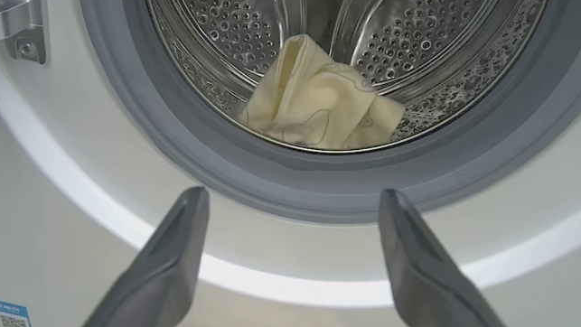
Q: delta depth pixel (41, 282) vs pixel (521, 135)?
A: approximately 85 mm
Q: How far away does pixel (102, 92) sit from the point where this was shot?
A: approximately 285 mm
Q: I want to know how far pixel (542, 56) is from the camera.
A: approximately 286 mm
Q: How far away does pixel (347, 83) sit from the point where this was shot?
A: approximately 400 mm
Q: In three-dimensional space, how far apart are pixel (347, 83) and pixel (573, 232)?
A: approximately 212 mm
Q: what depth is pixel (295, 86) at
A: approximately 386 mm
